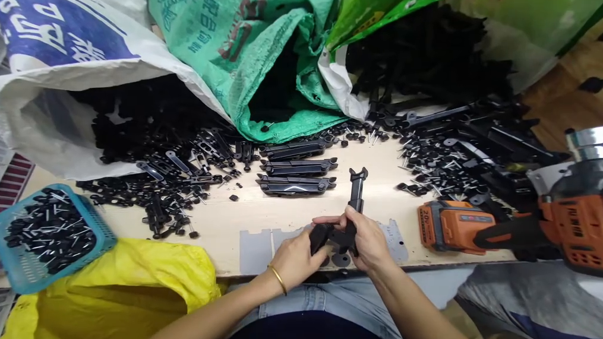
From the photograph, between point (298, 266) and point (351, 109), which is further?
point (351, 109)

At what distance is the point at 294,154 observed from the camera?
425mm

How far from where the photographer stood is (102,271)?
12.42 inches

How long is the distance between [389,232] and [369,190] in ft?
0.37

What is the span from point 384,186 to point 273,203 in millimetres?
244

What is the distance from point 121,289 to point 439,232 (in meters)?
0.81

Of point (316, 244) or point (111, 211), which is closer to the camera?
point (316, 244)

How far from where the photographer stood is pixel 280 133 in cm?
45.3

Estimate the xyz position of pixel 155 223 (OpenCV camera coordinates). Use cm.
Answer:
(-31.4, 15.2, 35.6)

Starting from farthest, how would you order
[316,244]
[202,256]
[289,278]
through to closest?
1. [202,256]
2. [316,244]
3. [289,278]

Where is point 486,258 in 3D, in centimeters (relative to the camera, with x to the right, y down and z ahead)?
(33.3, 21.2, 34.1)

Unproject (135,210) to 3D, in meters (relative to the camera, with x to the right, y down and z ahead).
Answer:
(-0.390, 0.125, 0.391)

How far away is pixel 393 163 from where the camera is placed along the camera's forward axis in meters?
0.44

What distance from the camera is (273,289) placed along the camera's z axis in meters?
0.21

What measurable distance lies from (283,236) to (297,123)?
0.34m

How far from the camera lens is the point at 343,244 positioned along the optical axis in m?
0.25

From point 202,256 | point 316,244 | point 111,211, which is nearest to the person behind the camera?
point 316,244

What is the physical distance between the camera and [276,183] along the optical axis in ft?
1.29

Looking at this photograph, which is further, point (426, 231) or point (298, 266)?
point (426, 231)

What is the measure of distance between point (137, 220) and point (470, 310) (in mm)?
1183

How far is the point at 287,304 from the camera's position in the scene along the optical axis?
0.891 ft

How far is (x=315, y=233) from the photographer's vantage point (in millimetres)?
262

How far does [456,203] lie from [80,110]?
940mm
